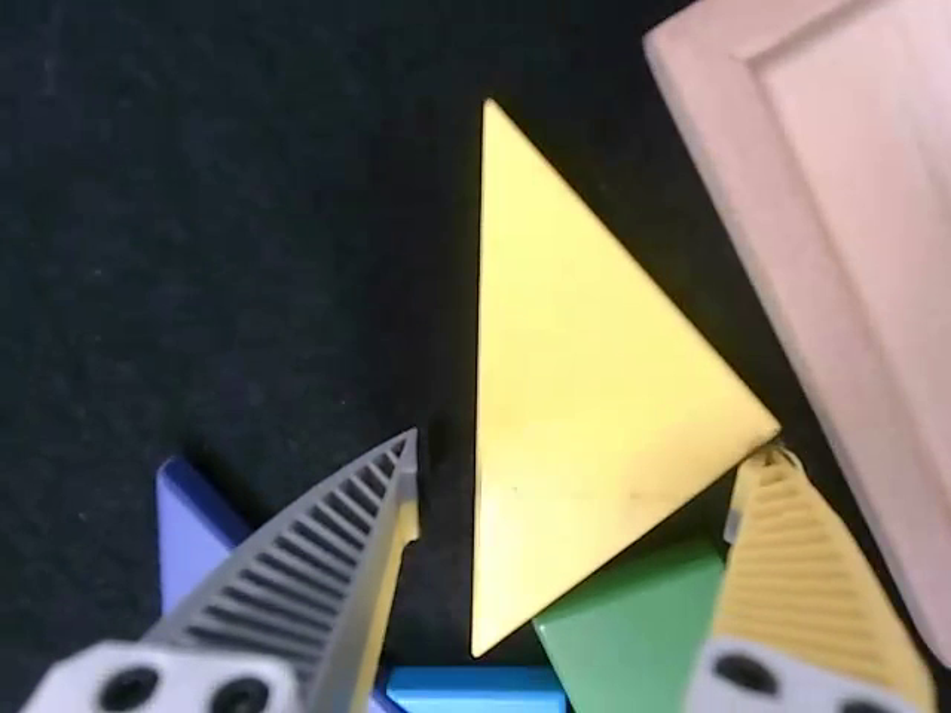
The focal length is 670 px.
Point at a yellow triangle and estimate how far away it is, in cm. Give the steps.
Location: (612, 412)
Endpoints: (479, 377), (742, 383)
Span in the image = √((742 - 479)² + (383 - 377)²) = 263 px
Real span ≈ 4.2 cm
Distance = focal length · real span / span in the image = 670 · 4.2 / 263 = 10.7 cm
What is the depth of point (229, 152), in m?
0.109
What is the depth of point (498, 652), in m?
0.131
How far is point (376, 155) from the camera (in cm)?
10.6
